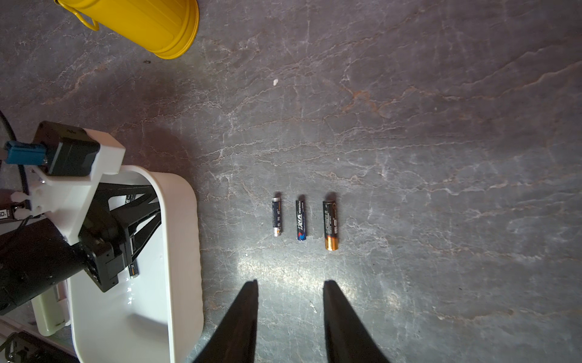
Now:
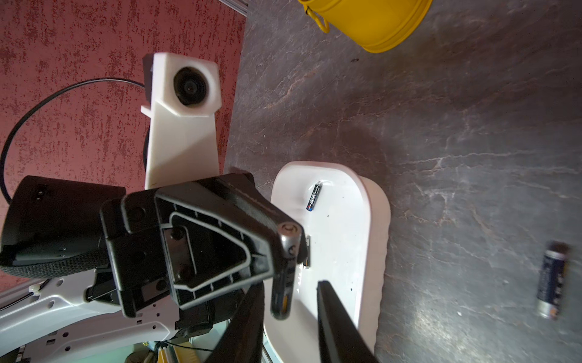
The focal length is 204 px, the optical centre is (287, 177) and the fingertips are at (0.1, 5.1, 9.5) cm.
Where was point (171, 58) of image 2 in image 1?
out of view
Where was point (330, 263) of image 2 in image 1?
[158, 262]
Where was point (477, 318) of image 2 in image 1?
[254, 253]
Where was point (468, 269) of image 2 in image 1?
[246, 223]
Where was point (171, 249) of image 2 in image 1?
out of view
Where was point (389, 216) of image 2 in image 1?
[195, 201]
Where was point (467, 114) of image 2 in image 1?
[230, 117]
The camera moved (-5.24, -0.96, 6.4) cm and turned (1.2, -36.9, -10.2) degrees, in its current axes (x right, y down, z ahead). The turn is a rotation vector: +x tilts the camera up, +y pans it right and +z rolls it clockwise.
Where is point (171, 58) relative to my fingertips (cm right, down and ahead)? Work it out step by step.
Same point in image 1: out of view, so can't triangulate
Depth by eye ≈ 11.4 cm
Right of the camera ≈ -6.5 cm
Down from the camera ≈ -6.2 cm
Offset = (right, down, depth) - fingertips = (-6.5, -6.2, 11.4) - (0.1, 5.1, 9.5) = (-6.6, -11.3, 1.9) cm
Between the fingers? no
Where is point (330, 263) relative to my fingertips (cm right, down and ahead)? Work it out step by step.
Same point in image 1: (158, 262)
Lens distortion: small
Corrected for the turn = (158, 262) rotated by (-1.2, 36.9, 10.2) degrees = (292, 243)
Shift in x = 292 - 330 = -38 px
Pixels from centre = 292 - 287 = 5 px
Depth = (focal length × move right - pixels from centre × move ahead) / shift = (204 × (-5.24) - 5 × 6.4) / (-38) = (-1068.96 - 32) / (-38) = -1100.96 / (-38) = 29.0 cm
Right of the camera ≈ 6.2 cm
Down from the camera ≈ 11.4 cm
Offset = (right, down, depth) - fingertips = (6.2, 11.4, 29.0) - (0.1, 5.1, 9.5) = (6.1, 6.3, 19.5) cm
Between the fingers? no
